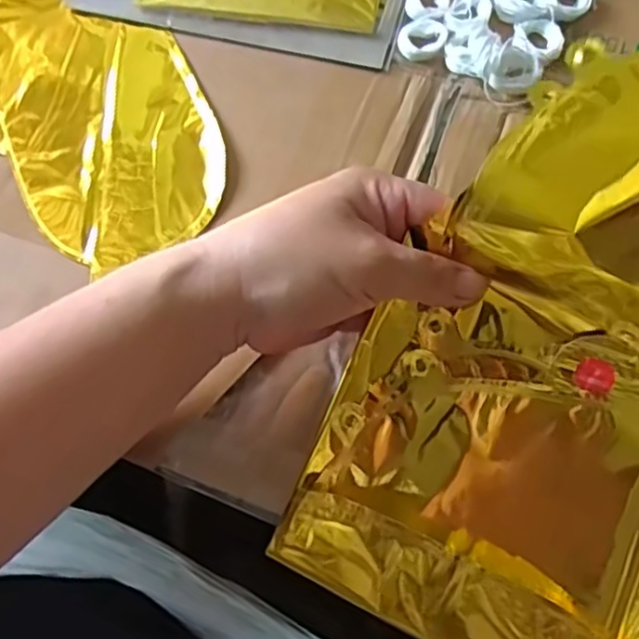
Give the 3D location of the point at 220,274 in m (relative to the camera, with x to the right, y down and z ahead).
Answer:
(-0.037, -0.018, 0.269)

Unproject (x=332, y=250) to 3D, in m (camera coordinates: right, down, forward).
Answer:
(0.005, -0.027, 0.268)

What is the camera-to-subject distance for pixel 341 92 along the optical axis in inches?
15.26

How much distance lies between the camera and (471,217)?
28.9 centimetres

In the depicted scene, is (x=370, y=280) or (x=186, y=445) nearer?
(x=370, y=280)

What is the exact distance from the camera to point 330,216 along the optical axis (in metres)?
0.276

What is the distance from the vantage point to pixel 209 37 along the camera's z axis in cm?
41.2

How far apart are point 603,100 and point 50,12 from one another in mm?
338

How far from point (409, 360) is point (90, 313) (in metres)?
0.130

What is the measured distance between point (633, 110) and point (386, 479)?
0.600 feet

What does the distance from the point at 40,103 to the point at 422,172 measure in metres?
0.223

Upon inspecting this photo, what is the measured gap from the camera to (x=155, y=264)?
27.5 centimetres

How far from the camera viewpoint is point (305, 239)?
0.270m

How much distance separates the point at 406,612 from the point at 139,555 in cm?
26.3

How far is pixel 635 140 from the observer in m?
0.262

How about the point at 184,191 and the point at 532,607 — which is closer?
the point at 532,607

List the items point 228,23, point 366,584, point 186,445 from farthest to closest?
point 228,23 > point 186,445 > point 366,584

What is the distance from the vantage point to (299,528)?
1.009 feet

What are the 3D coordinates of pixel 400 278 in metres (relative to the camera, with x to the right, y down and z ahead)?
(0.032, -0.017, 0.275)

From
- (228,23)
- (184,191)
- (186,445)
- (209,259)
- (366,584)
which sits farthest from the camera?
(228,23)

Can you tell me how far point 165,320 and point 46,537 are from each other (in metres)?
0.295

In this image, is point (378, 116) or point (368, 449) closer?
point (368, 449)

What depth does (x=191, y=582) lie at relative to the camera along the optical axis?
1.670 feet
